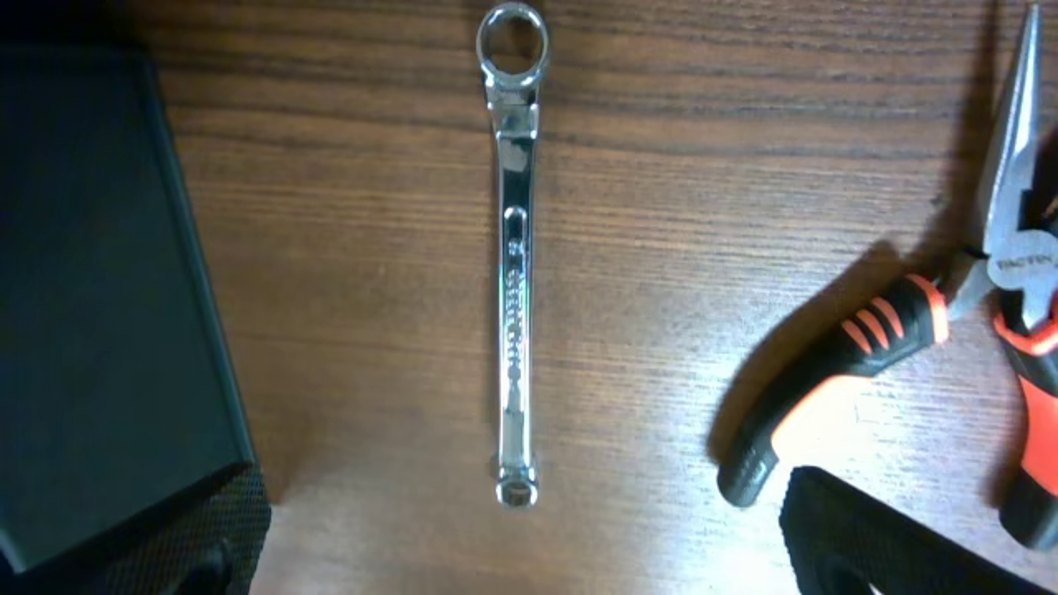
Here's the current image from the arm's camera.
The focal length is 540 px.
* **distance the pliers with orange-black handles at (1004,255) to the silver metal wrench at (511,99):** 0.132 meters
